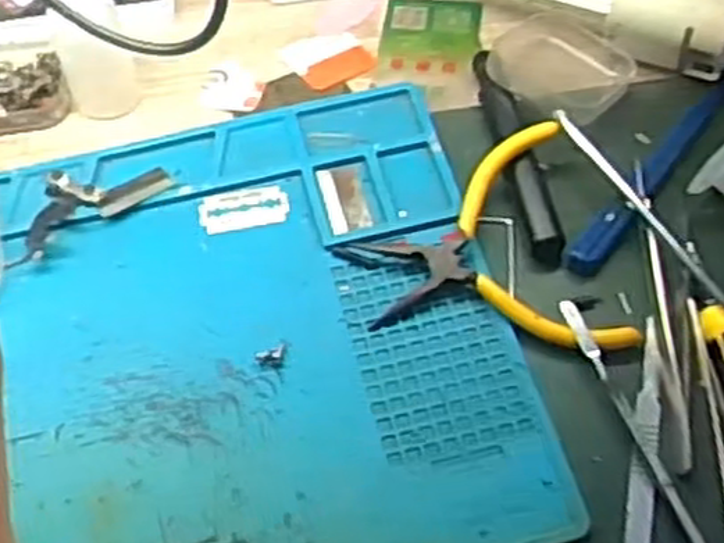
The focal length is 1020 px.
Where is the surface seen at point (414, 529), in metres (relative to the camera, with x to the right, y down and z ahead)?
(0.021, 0.101, 0.400)

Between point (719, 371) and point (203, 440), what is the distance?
0.699 feet

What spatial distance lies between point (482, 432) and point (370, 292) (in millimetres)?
83

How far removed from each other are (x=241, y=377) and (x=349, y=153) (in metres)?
0.13

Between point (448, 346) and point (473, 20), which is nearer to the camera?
point (448, 346)

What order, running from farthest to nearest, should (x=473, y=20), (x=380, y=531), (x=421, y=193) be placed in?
(x=473, y=20) > (x=421, y=193) > (x=380, y=531)

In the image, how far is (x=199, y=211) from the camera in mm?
492

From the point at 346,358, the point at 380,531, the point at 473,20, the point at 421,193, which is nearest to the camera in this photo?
the point at 380,531

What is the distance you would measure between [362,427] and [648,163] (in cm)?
20.1

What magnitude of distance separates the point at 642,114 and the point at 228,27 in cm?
22.9

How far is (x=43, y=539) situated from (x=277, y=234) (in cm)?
17.2

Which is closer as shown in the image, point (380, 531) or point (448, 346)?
point (380, 531)

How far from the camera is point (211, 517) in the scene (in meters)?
0.41

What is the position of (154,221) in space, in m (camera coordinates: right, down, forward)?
(-0.100, -0.024, 0.489)

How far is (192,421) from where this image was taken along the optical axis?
430mm

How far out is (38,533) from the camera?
403 mm

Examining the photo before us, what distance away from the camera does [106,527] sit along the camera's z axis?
40.5cm

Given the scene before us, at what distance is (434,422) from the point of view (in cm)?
42.5

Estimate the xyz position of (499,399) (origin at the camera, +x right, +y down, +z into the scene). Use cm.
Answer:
(5.7, 5.3, 42.9)

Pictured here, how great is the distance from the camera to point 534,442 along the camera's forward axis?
1.362ft

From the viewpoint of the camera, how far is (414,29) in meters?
0.57

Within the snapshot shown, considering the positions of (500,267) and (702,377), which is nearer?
(702,377)

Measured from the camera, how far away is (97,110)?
53.7 cm
